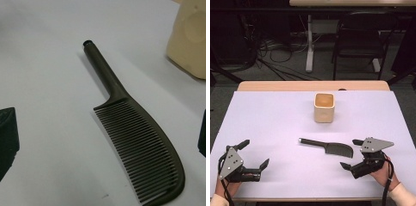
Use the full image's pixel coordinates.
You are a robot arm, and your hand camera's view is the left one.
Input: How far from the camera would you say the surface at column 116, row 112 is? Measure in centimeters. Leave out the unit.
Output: 19.8
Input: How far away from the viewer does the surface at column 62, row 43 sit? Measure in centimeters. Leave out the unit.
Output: 30.1
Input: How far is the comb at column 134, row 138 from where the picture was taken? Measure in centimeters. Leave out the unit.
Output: 17.8
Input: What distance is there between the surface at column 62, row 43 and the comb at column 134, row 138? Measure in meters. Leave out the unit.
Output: 0.204
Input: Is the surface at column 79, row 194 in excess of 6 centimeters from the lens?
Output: Yes.
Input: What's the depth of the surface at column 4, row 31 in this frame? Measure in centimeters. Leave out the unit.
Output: 31.9
